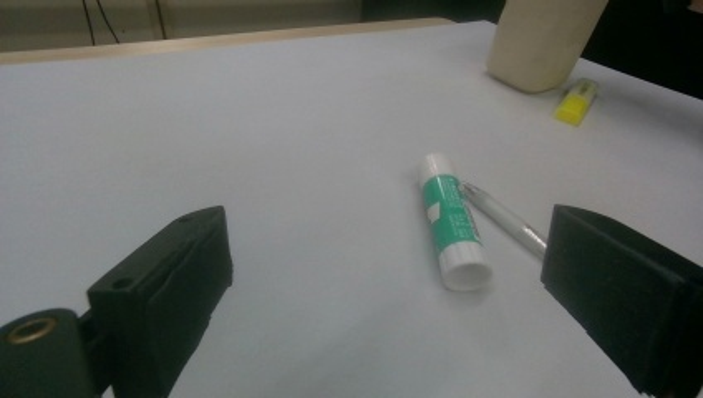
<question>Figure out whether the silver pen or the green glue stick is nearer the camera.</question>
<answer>The green glue stick.</answer>
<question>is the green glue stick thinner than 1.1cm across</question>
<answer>No.</answer>
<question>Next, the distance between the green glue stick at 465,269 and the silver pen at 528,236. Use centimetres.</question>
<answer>Approximately 6.6cm.</answer>
